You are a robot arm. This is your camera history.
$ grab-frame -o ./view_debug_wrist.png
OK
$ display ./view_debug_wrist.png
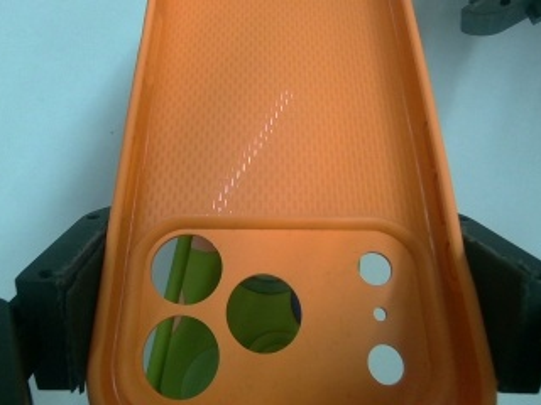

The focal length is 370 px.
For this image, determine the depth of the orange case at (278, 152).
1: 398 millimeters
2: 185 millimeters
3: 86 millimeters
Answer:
3
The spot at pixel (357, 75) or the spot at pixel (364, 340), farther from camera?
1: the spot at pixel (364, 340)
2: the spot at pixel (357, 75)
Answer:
2
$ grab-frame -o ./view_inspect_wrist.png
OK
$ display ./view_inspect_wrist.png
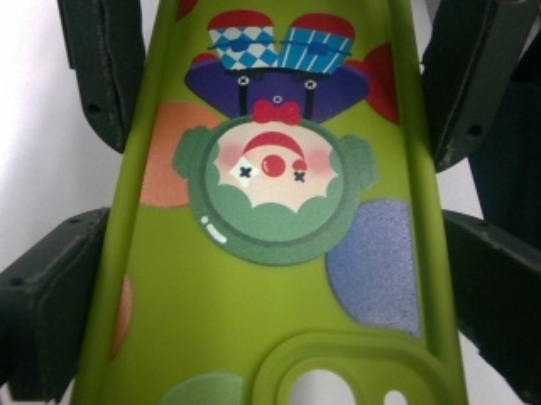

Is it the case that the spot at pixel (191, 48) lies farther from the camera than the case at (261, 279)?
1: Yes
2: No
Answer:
1
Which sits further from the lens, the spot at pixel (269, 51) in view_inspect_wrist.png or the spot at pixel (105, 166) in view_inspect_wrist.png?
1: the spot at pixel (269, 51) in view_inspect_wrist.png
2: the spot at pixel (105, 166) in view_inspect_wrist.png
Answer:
2
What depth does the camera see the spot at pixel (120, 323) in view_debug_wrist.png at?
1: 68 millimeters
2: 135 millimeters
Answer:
1
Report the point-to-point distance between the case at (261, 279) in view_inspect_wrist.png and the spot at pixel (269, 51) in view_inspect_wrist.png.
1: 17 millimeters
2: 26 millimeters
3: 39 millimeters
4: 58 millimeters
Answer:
4
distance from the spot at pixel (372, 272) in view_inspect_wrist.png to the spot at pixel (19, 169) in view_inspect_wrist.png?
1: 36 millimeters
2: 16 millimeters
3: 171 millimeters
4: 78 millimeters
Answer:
3
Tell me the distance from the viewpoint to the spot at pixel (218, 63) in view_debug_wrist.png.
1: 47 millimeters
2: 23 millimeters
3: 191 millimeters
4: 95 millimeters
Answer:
4
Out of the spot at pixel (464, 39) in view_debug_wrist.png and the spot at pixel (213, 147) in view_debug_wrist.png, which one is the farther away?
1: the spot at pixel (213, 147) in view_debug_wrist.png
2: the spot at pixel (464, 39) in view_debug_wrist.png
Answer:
2
